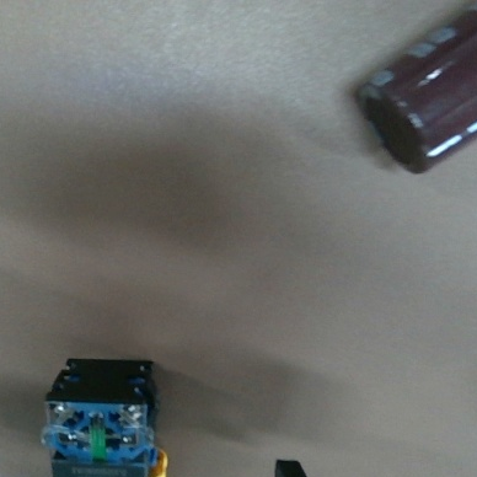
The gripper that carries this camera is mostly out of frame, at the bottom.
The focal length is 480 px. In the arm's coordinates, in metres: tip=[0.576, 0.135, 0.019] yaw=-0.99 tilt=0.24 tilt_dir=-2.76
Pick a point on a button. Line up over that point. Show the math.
Button: at (100, 473)
Going straight down, the gripper lands at: (138, 470)
Offset right in the picture ~ -0.013 m
Offset up in the picture ~ 0.002 m
Picture right, in the arm's axes = (cos(yaw), sin(yaw)) = (cos(-0.99), sin(-0.99)) = (0.549, -0.836)
Picture up, in the arm's axes = (-sin(yaw), cos(yaw)) = (0.836, 0.549)
Move = offset right * picture right + offset up * picture up = -0.013 * (0.549, -0.836) + 0.002 * (0.836, 0.549) = (-0.005, 0.012) m
New position = tip + move = (0.576, 0.135) + (-0.005, 0.012) = (0.571, 0.147) m
Length of the move = sqrt((-0.005)**2 + 0.012**2) = 0.013 m
Lined up before moving (within 0.02 m)? 0.013 < 0.02, so yes
